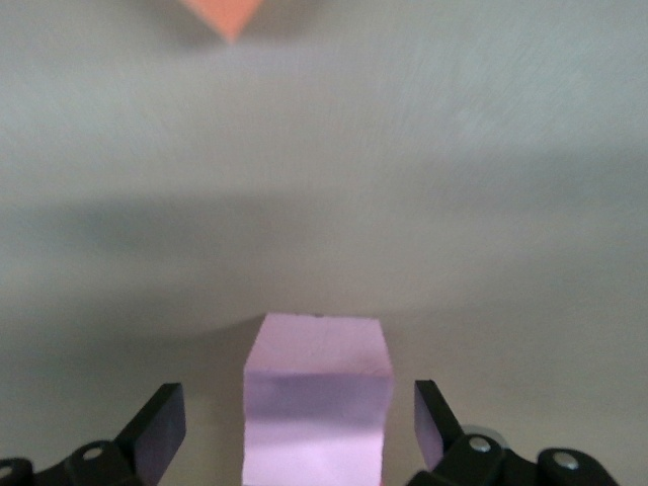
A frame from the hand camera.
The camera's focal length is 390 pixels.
the orange block offset from the gripper tips along pointing direction:
2 centimeters.
